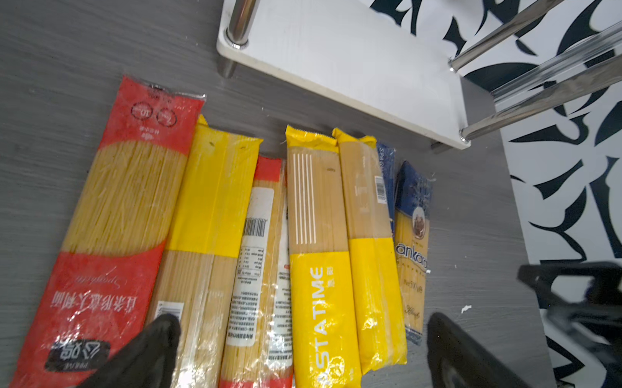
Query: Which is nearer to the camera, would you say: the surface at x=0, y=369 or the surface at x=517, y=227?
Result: the surface at x=0, y=369
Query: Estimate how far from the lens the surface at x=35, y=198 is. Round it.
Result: approximately 0.23 m
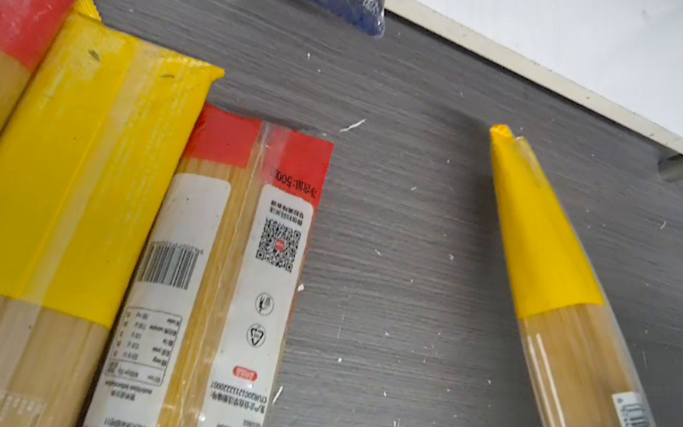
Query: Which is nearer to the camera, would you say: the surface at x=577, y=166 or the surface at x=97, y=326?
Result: the surface at x=97, y=326
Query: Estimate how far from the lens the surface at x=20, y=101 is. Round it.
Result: approximately 0.25 m
